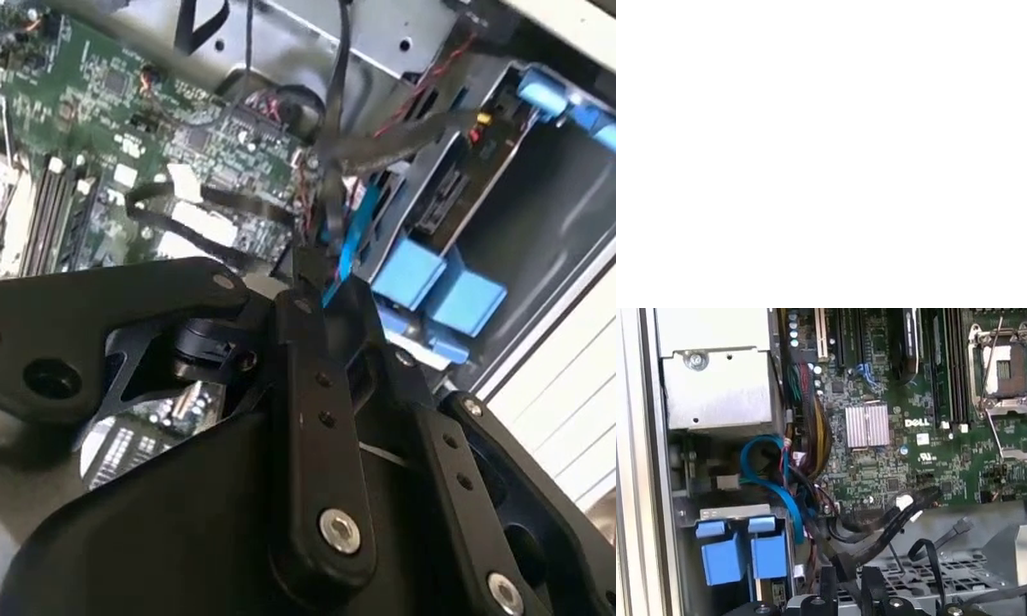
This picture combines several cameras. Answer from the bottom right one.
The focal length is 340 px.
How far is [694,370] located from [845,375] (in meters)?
0.183

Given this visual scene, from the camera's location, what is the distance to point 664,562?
19.8 centimetres

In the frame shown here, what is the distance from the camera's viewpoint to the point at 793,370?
279 millimetres

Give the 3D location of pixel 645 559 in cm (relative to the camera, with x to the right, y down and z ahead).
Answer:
(-19.1, 10.7, 36.1)

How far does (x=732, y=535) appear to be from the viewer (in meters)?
0.219

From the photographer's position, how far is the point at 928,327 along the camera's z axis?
1.160ft

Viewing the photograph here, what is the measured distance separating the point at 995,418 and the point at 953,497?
0.319ft

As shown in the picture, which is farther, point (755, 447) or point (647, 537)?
point (647, 537)

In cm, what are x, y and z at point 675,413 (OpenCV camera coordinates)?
(-8.7, -2.8, 20.1)

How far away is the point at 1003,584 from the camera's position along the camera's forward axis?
0.287 m

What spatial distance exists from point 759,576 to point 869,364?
9.50 inches

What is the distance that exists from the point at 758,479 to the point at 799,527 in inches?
2.01

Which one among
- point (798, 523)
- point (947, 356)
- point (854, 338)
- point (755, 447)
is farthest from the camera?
point (854, 338)

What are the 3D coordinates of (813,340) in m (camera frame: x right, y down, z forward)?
(-0.009, -0.123, 0.347)

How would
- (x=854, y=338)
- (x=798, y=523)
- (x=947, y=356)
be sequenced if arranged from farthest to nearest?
(x=854, y=338) → (x=947, y=356) → (x=798, y=523)

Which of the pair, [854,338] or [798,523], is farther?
[854,338]

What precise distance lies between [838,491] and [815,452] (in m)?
0.084

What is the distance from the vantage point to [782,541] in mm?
214

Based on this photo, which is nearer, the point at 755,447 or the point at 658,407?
the point at 658,407

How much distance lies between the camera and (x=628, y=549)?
35.9cm

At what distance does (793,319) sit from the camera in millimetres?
342

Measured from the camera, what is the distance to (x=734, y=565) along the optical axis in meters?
0.211

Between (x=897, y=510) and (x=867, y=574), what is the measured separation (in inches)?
8.41
